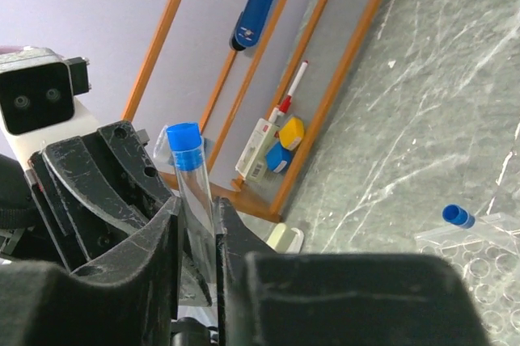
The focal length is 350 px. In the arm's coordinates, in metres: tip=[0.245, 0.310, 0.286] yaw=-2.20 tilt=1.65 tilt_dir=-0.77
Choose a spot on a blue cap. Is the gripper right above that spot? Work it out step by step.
Blue cap: pixel (454, 215)
Spot straight below the gripper: (201, 205)
Gap right in the image ≈ 0.018 m
Gap up in the image ≈ 0.059 m (as if seen from straight overhead; perspective puts the point's pixel below the landing spot)
Image right, in the arm's axes = (cos(yaw), sin(yaw)) = (cos(-2.20), sin(-2.20)) = (-0.589, -0.808)
Image up, in the arm's axes = (-sin(yaw), cos(yaw)) = (0.808, -0.589)
Move = gap right × image right + gap up × image up = 0.018 × (-0.589, -0.808) + 0.059 × (0.808, -0.589) = (0.037, -0.049) m
New position = tip + move = (0.245, 0.310) + (0.037, -0.049) = (0.282, 0.261) m
Length of the move = √(0.037² + (-0.049)²) = 0.061 m
Lined up (within 0.02 m)? 0.061 ≥ 0.02, so no
